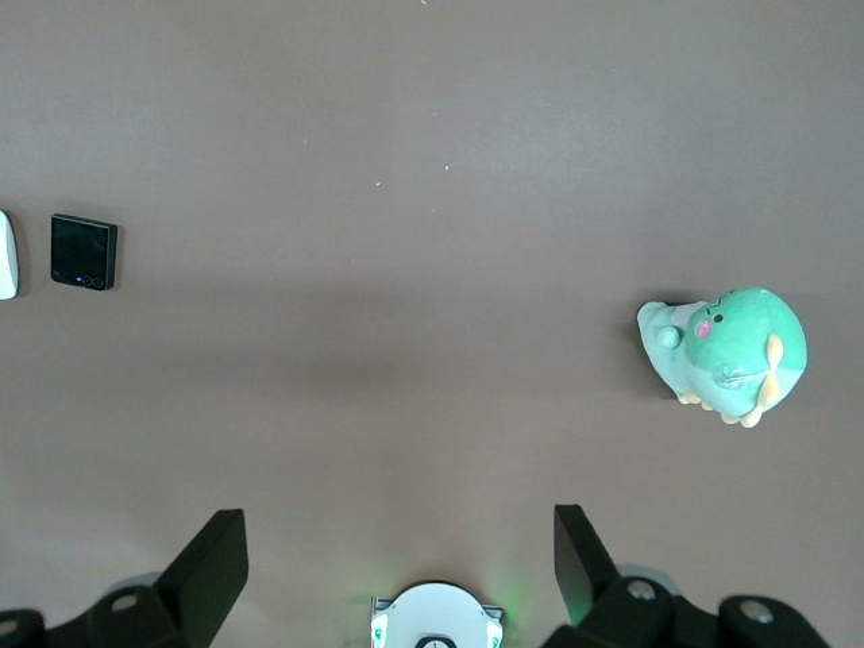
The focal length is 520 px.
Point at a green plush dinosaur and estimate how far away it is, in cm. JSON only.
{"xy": [729, 351], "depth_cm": 47.8}
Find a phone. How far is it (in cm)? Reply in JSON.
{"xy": [85, 251], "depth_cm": 63.6}
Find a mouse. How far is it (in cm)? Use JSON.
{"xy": [7, 255], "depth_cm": 63.7}
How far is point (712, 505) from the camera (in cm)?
70.3
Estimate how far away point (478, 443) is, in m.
0.693
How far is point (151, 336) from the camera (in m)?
0.675
